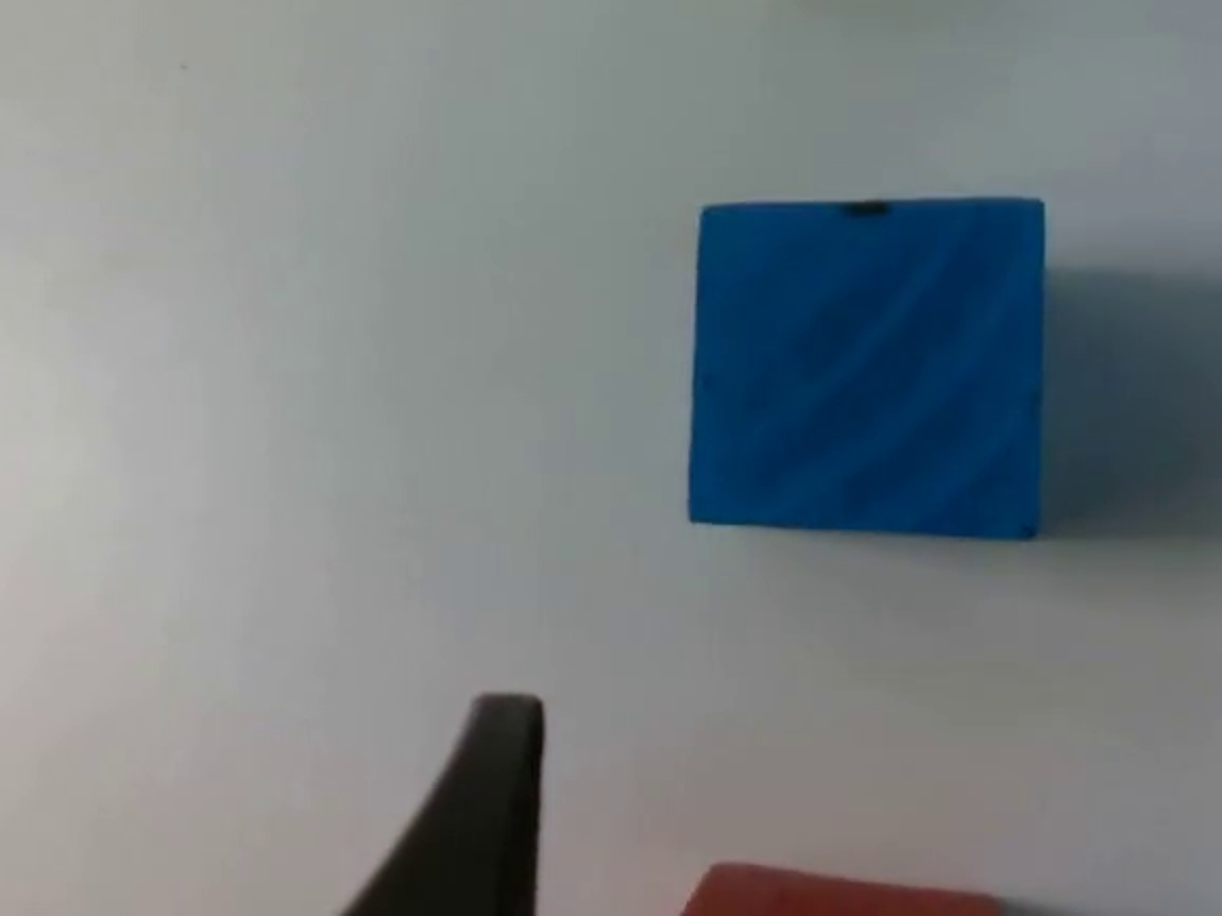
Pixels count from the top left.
Q1. Estimate the blue cube's real width, not how big it looks in the image. [centimetres]
A1. 4.8

